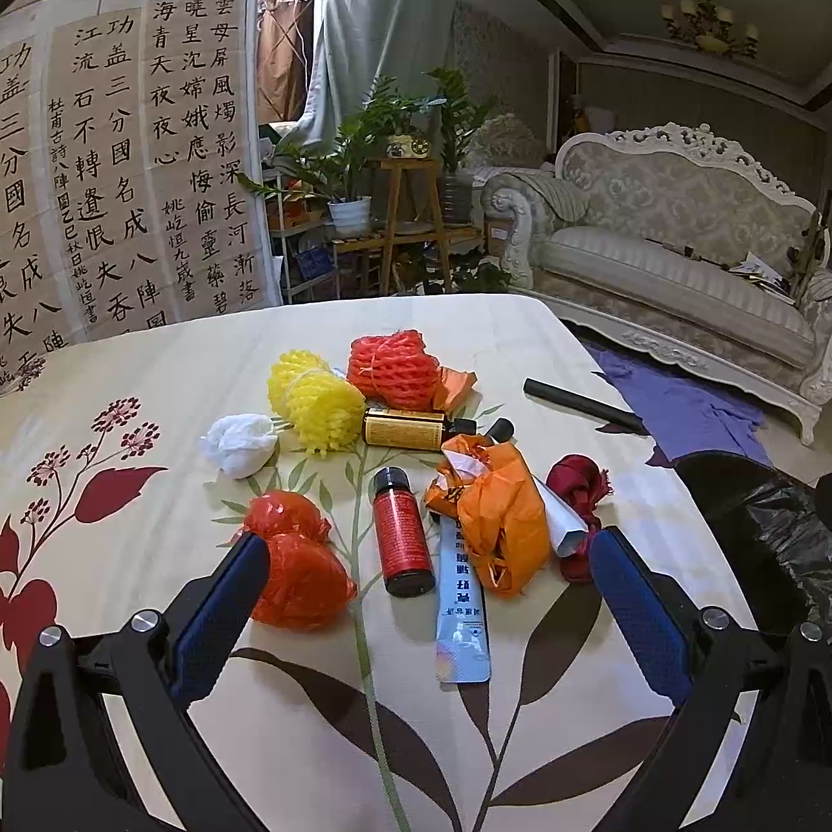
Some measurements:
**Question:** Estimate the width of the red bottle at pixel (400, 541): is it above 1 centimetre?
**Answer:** yes

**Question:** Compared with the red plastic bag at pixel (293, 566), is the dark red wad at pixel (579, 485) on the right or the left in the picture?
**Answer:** right

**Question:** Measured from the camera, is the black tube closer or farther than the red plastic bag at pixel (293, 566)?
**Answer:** farther

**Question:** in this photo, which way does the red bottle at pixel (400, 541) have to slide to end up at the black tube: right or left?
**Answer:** right

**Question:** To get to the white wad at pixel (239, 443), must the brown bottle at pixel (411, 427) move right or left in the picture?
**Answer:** left

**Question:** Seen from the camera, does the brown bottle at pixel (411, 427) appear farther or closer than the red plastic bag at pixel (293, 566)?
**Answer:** farther

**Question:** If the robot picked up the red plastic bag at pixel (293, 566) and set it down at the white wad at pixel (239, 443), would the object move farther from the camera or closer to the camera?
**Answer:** farther

